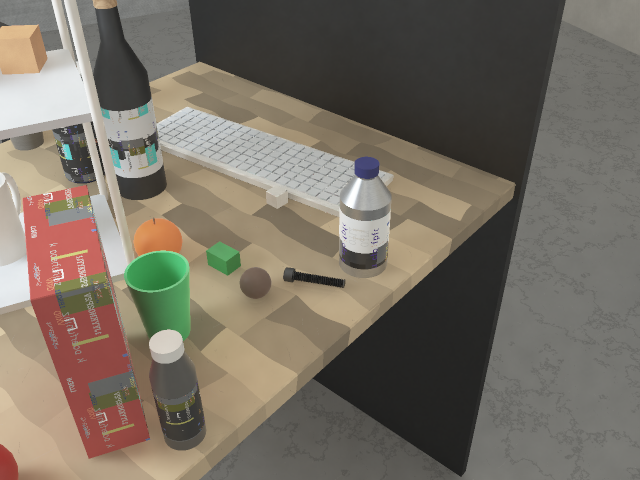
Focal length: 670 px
Q1. Find the real distance, not the image one, between the ball at column 255, row 282 and the cup at column 165, row 301. A rough figure will do. Answer in a sentence.
A1. The distance of the ball at column 255, row 282 from the cup at column 165, row 301 is about 13 cm.

Q2. Which is nearer in depth, the spot at pixel column 154, row 184 or the block at column 21, row 49? Answer in a sentence.
A2. Of the two, the spot at pixel column 154, row 184 and the block at column 21, row 49, the one nearest the camera is the block at column 21, row 49.

Q3. Which is closest to the camera between the spot at pixel column 250, row 169 and the cup at column 165, row 301? Answer in a sentence.
A3. Weighing the spot at pixel column 250, row 169 against the cup at column 165, row 301 for camera distance, the nearer is the cup at column 165, row 301.

Q4. Please report the distance between the lens and the spot at pixel column 9, row 300. A rough figure will do. Answer in a sentence.
A4. The depth at the spot at pixel column 9, row 300 is 84 cm.

Q5. Camera-to-ball at column 255, row 282 range? A rough figure will do. Answer in a sentence.
A5. The ball at column 255, row 282 is at a depth of 83 cm.

